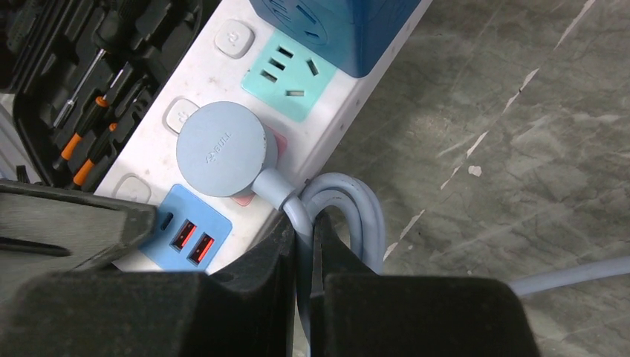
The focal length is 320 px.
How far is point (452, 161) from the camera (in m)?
0.191
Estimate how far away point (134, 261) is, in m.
0.141
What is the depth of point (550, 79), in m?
0.169
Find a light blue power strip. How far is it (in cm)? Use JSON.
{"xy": [184, 211], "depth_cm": 13.7}
